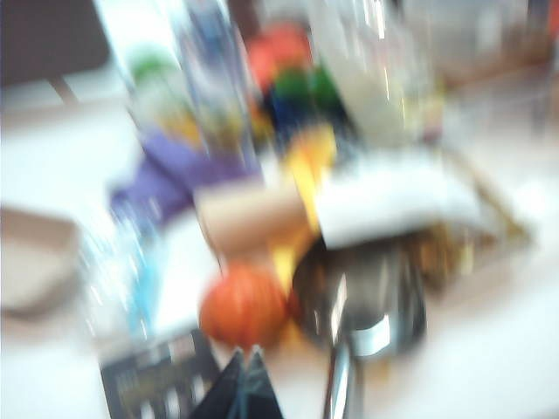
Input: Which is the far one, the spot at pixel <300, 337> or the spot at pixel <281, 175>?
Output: The spot at pixel <281, 175>.
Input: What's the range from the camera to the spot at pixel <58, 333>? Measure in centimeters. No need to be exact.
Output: 37 centimeters.
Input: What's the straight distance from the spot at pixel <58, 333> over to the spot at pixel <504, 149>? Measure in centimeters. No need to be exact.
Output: 55 centimeters.
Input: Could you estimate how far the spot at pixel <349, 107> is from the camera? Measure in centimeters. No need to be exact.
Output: 50 centimeters.
